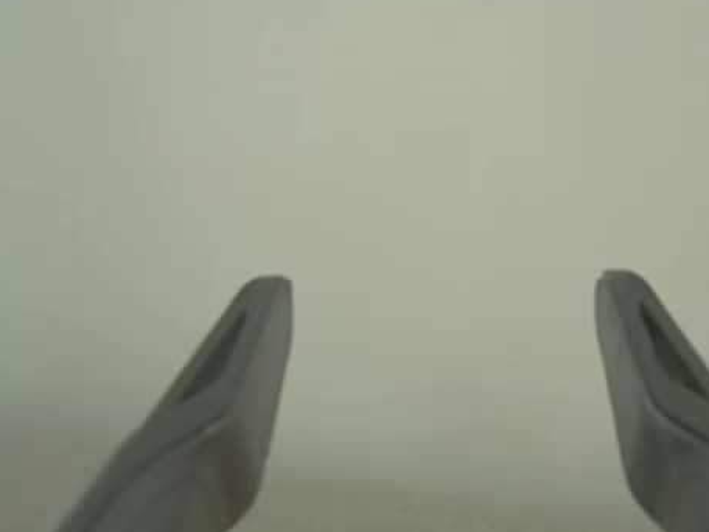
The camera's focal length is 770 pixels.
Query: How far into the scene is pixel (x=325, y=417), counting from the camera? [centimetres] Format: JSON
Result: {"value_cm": 55.5}
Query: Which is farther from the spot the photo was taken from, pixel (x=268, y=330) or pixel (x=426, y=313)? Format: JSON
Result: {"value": "pixel (x=426, y=313)"}
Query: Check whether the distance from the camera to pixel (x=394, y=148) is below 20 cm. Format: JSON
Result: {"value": false}
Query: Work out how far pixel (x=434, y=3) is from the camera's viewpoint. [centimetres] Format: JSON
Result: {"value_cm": 44.3}
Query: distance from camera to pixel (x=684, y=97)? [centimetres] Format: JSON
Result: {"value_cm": 42.5}
